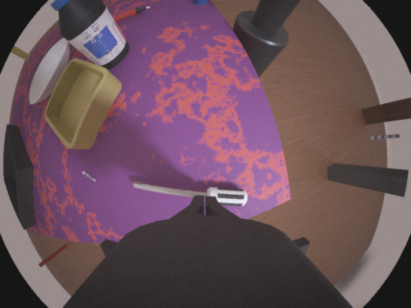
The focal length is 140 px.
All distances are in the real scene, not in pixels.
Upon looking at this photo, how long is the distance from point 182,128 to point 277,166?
0.12 meters

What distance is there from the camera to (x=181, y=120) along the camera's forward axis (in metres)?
0.14

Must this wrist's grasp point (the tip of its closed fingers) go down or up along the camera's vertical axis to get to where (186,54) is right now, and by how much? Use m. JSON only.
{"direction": "up", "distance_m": 0.173}

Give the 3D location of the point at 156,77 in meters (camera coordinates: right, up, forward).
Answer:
(-0.060, 0.093, 0.141)

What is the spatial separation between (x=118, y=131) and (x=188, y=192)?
0.11 m

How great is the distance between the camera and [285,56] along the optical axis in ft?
2.98

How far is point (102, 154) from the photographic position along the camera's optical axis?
13.9 centimetres

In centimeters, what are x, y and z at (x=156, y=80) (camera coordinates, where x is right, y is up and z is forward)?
(-5.9, 8.8, 14.1)

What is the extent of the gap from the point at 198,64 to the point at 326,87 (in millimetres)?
1652

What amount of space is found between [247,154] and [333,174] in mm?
1356

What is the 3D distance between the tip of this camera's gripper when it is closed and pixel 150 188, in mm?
57

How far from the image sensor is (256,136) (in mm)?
148

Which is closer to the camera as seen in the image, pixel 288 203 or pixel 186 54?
pixel 186 54

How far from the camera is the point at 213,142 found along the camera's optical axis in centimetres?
14.5

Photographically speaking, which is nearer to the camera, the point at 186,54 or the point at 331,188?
the point at 186,54

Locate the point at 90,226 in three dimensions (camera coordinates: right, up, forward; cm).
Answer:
(-18.0, -11.4, 13.8)

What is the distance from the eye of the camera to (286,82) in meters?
0.91

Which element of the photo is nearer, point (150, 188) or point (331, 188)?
point (150, 188)

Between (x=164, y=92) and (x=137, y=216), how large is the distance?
15.1 centimetres

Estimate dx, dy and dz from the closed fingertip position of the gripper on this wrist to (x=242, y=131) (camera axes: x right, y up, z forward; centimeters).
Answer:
(4.2, 7.0, 2.3)

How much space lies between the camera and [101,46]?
90 mm

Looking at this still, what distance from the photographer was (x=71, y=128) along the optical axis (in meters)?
0.13

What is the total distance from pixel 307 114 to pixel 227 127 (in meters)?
1.20

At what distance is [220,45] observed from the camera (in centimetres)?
14.4

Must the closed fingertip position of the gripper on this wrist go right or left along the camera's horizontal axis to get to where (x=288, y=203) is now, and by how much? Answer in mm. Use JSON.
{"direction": "right", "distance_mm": 680}
